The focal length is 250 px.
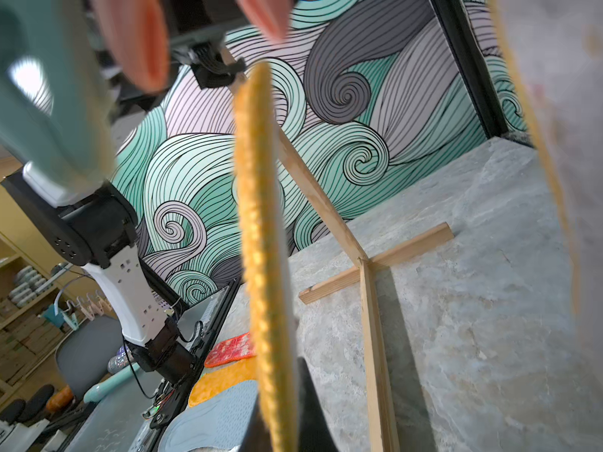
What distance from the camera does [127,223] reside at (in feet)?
1.258

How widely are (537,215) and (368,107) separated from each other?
1.253 ft

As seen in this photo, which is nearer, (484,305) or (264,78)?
(264,78)

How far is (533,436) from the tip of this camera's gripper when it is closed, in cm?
21.3

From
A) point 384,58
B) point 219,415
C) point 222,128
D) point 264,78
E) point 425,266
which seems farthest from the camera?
point 222,128

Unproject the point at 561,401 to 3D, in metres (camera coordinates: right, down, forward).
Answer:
(0.185, 0.117, 0.195)

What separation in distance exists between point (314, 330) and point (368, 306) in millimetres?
116

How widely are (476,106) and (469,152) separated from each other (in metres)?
0.123

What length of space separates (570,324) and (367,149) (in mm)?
475

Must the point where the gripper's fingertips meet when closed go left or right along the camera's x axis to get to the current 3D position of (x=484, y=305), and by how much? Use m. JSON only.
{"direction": "right", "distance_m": 0.194}

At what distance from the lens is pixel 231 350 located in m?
0.521

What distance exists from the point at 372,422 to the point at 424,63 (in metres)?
0.599

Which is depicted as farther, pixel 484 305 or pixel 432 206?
pixel 432 206

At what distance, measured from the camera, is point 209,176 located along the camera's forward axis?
693mm

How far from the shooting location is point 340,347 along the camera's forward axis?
0.355m

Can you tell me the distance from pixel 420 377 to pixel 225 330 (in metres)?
0.475

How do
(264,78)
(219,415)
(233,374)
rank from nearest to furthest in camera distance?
(264,78), (219,415), (233,374)

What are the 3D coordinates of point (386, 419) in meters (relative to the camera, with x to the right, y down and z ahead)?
(0.077, 0.164, 0.239)

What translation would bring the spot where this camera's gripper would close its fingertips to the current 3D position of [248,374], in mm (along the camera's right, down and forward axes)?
(-87, 190, 342)

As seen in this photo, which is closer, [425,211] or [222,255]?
[425,211]

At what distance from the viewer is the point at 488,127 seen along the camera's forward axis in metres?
0.539

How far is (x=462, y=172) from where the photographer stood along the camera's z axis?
18.35 inches

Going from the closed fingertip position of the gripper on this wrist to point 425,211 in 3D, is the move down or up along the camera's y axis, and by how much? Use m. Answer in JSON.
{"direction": "up", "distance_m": 0.074}

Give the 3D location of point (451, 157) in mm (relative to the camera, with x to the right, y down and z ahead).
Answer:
(343, -148, 609)

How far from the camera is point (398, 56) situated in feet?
1.770

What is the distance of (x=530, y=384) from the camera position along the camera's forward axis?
8.32 inches

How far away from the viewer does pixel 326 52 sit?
1.784 ft
